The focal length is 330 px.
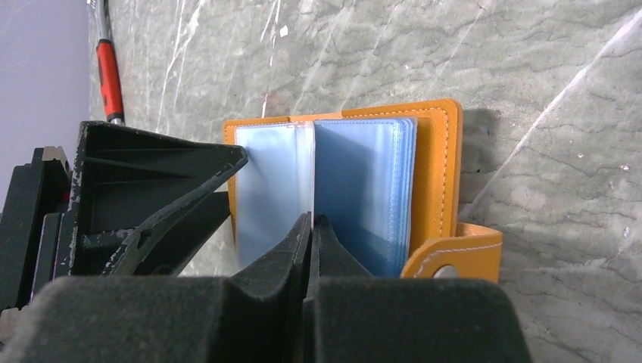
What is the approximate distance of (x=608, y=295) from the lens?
95mm

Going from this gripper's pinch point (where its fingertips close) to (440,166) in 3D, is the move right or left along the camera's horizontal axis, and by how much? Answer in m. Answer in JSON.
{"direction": "right", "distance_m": 0.043}

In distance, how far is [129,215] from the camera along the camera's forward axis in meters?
0.15

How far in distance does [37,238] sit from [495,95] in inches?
7.21

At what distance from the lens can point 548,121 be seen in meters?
0.10

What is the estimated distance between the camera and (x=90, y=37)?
52.2 centimetres

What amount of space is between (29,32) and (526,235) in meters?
0.70

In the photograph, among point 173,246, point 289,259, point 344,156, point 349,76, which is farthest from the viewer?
point 173,246

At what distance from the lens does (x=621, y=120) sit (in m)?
0.09

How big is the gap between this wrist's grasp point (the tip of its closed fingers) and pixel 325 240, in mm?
43

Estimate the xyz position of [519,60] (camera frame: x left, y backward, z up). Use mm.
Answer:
(-63, -107, 39)

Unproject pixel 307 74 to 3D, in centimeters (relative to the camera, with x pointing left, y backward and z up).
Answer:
(1.0, -17.7, 5.7)

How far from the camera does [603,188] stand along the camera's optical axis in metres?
0.09

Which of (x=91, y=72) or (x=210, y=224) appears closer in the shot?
(x=210, y=224)

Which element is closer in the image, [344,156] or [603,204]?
[603,204]

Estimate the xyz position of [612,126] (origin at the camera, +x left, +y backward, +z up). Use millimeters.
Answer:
(-81, -92, 15)

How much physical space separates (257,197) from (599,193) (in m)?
0.15

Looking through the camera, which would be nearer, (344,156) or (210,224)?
(344,156)

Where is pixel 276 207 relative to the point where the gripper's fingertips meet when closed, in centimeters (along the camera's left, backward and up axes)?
(2.0, -2.0, 0.4)

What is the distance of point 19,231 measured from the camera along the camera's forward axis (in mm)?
125

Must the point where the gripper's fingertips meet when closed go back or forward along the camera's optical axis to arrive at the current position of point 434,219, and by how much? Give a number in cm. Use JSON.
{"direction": "back", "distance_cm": 4.0}

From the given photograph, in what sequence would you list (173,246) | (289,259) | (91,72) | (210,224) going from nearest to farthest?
(289,259) → (173,246) → (210,224) → (91,72)

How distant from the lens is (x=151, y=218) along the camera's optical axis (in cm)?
14.6

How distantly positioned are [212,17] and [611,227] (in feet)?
0.86

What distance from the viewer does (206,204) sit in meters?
0.22

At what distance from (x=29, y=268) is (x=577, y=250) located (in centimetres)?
18.9

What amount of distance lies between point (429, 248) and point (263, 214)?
114 millimetres
